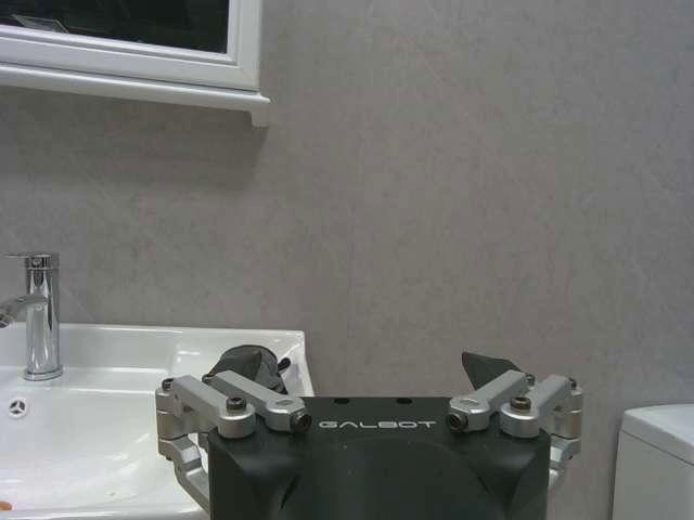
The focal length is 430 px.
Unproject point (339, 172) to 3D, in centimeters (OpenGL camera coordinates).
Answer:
(-0.2, 16.6, -77.8)

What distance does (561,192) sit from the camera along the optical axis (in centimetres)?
85.1

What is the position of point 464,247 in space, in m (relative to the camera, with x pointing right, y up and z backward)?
(0.241, 0.031, -0.825)

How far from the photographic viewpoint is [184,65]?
2.033 feet

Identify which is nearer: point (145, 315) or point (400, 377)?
point (145, 315)

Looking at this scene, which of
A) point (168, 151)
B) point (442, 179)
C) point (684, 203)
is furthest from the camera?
point (684, 203)

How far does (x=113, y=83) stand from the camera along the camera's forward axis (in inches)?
23.79

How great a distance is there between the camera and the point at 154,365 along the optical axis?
70.5cm

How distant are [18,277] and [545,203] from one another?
0.967 m

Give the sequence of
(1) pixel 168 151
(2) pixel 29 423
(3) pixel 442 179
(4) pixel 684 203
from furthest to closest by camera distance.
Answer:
(4) pixel 684 203, (3) pixel 442 179, (1) pixel 168 151, (2) pixel 29 423

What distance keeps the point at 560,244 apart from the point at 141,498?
839 millimetres

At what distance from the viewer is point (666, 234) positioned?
2.939ft

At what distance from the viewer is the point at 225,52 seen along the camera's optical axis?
656mm

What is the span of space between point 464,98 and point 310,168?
1.078 ft

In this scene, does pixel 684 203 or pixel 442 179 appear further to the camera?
pixel 684 203

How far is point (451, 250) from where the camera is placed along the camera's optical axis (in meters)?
0.821

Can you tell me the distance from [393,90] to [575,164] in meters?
0.403

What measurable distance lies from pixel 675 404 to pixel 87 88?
50.01 inches

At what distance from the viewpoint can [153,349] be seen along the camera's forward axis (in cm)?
70.8

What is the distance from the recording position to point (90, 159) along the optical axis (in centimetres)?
70.6

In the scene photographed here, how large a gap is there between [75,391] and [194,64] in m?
0.507

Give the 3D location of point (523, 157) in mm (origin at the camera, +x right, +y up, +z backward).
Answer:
(361, 209, -834)
